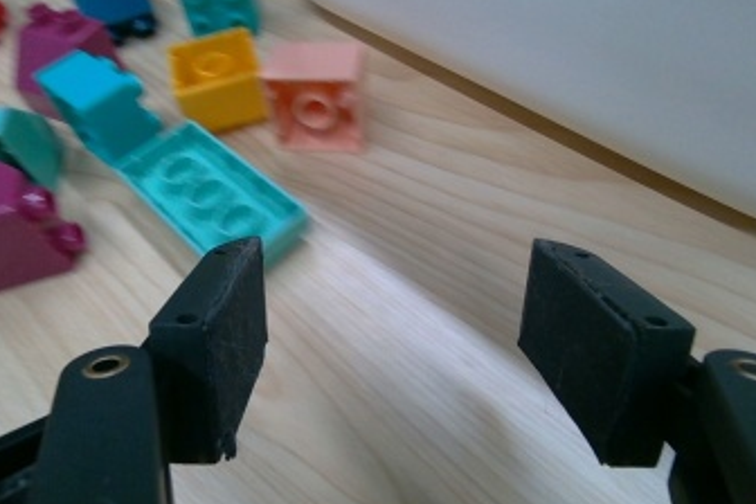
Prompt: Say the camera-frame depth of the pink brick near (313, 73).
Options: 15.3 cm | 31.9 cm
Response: 15.3 cm

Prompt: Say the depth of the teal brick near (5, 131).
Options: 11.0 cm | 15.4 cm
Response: 15.4 cm

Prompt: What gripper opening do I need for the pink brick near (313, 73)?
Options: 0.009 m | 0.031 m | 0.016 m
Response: 0.031 m

